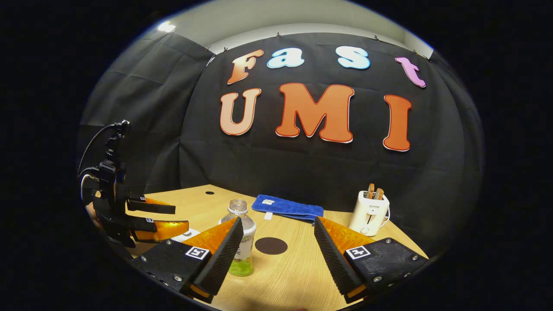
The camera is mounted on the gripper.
Operator: Which is the far one, the coaster at (271, 245) or the point at (247, 187)?
Robot: The point at (247, 187) sits farther back.
Operator: Am I right that the point at (275, 189) is closer to the camera than the point at (217, 159), or not? Answer yes or no.
Robot: Yes
Operator: Looking at this photo, would you say the point at (278, 176) is nearer to the camera than the point at (328, 234)? Answer yes or no.
Robot: No
Operator: For my depth test, please say which of the point at (236, 137) and the point at (362, 157) is the farther object.
Robot: Farther: the point at (236, 137)
Operator: Quick check: how far is the point at (362, 157) from the coaster at (271, 245)?
Robot: I get 0.478 m.
